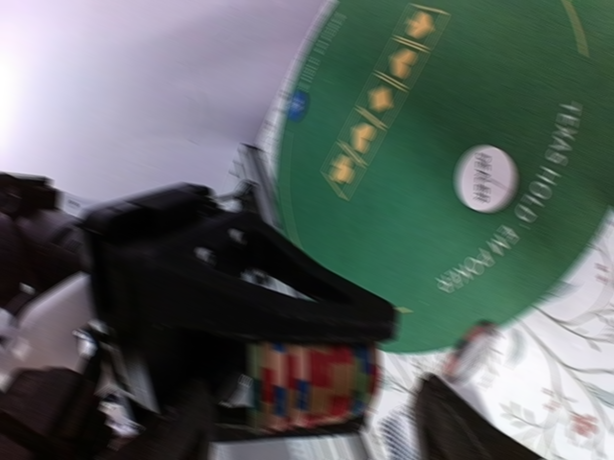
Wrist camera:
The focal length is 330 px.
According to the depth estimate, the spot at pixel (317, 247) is 38.6 cm from the camera.
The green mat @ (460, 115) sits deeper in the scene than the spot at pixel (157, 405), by 13.1 cm.
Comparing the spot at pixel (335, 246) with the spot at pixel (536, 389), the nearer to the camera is the spot at pixel (536, 389).
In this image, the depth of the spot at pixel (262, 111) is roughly 63.6 cm.
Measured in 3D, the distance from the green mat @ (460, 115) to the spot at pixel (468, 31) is 8.2 cm.
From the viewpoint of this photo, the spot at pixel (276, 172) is 51.2 cm away.
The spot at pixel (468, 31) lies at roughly 22.2 cm from the camera.
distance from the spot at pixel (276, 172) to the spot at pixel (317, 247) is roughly 17.9 cm
